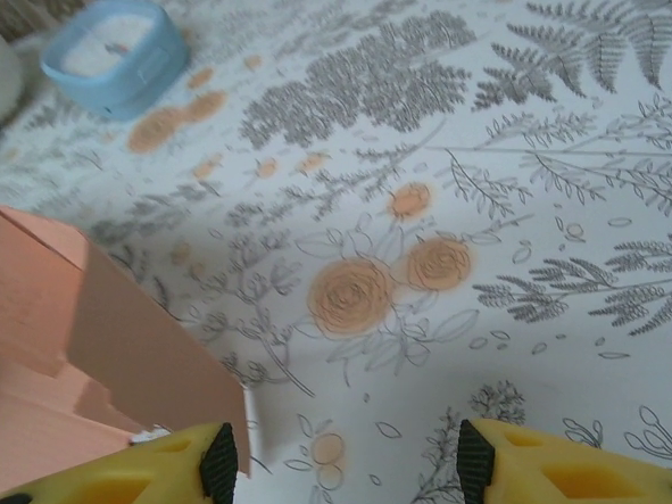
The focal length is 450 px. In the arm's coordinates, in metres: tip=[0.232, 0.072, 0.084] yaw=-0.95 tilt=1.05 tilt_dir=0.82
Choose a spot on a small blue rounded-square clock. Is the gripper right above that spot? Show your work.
Small blue rounded-square clock: pixel (117, 56)
Spot straight below the gripper: (416, 487)
Error right in the image ≈ -0.187 m
Error up in the image ≈ 0.301 m
Image right, in the arm's axes = (cos(yaw), sin(yaw)) = (cos(-0.95), sin(-0.95)) = (0.582, -0.813)
Image up, in the arm's axes = (-sin(yaw), cos(yaw)) = (0.813, 0.582)
Move = error right × image right + error up × image up = -0.187 × (0.582, -0.813) + 0.301 × (0.813, 0.582) = (0.136, 0.327) m
Target = tip + move = (0.232, 0.072) + (0.136, 0.327) = (0.368, 0.399) m
Length of the move = √(0.136² + 0.327²) = 0.354 m
Lined up (within 0.02 m)? 0.354 ≥ 0.02, so no
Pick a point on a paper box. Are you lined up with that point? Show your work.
Paper box: pixel (84, 364)
Spot straight below the gripper: (416, 487)
Error right in the image ≈ -0.054 m
Error up in the image ≈ 0.017 m
Image right, in the arm's axes = (cos(yaw), sin(yaw)) = (cos(-0.95), sin(-0.95)) = (0.582, -0.813)
Image up, in the arm's axes = (-sin(yaw), cos(yaw)) = (0.813, 0.582)
Move = error right × image right + error up × image up = -0.054 × (0.582, -0.813) + 0.017 × (0.813, 0.582) = (-0.018, 0.054) m
Target = tip + move = (0.232, 0.072) + (-0.018, 0.054) = (0.214, 0.126) m
Length of the move = √((-0.018)² + 0.054²) = 0.057 m
Lined up (within 0.02 m)? 0.057 ≥ 0.02, so no
